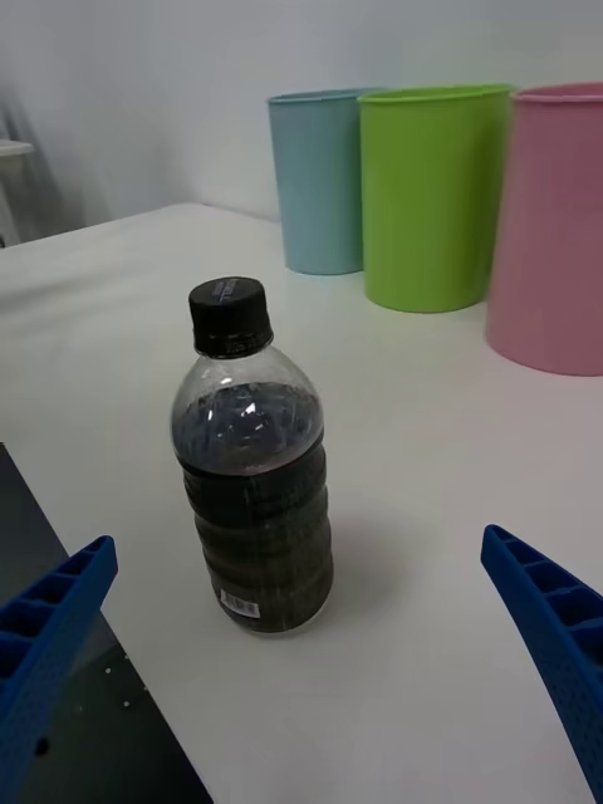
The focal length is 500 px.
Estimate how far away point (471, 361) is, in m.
0.486
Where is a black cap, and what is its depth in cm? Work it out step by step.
Location: (229, 317)
Edges: (194, 322), (266, 312)
Size in the image = sqrt((266 - 194)^2 + (322 - 312)^2) = 73 px
True size: about 2.8 cm
Distance = focal length * true size / size in the image = 500 * 2.8 / 73 = 19.2 cm
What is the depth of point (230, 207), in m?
1.054
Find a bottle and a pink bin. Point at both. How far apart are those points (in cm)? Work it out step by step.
Bottle: pixel (248, 440), depth: about 19.6 cm
Pink bin: pixel (547, 280), depth: about 41.9 cm
Gap in the image plane: about 26.3 cm
Depth gap = 41.9 - 19.6 = 22.3 cm
Total distance = sqrt(gap in the image plane^2 + depth gap^2) = sqrt(26.3^2 + 22.3^2) = 34.5 cm
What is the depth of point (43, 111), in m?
1.602
